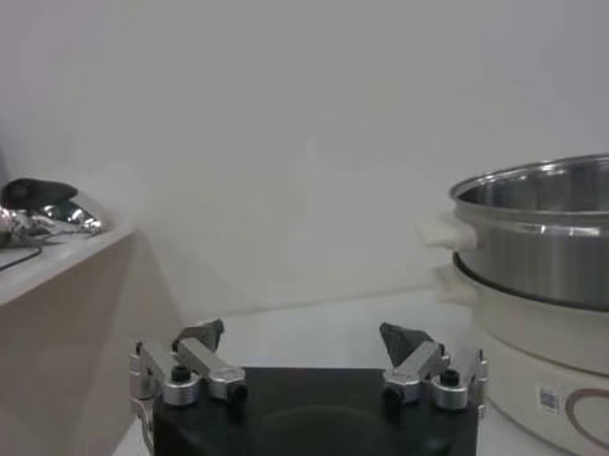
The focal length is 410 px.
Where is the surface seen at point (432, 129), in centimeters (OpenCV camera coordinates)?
(20.2, -15.6, 65.5)

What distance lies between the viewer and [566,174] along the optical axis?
1.585ft

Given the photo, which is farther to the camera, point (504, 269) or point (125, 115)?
point (125, 115)

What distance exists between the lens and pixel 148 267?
73.0 centimetres

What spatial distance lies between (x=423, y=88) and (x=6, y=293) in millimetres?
619

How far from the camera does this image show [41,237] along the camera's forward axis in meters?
0.639

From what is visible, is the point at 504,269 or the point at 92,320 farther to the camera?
the point at 92,320

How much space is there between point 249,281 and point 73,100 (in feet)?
1.409

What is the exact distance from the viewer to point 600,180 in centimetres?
47.6

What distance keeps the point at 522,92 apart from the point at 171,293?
2.211 feet

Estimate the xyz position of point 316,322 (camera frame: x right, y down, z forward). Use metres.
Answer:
(0.019, 0.154, 0.665)

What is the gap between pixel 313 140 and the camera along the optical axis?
0.667m

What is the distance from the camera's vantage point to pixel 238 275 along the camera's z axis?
723 millimetres

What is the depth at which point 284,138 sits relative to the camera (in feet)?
2.190

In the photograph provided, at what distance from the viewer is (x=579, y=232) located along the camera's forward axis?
0.954 feet

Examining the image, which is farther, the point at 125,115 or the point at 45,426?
the point at 45,426

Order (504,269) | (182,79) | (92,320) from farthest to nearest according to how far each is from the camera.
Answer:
(92,320) > (182,79) > (504,269)

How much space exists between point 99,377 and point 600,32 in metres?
1.043

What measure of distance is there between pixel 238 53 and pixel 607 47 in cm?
55.3

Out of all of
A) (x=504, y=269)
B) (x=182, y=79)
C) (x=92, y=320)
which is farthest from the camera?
(x=92, y=320)

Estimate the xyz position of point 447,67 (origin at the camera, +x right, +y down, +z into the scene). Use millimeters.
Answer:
(219, -246, 634)

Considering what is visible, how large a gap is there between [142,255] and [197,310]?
0.465 feet

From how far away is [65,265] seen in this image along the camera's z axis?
511 mm
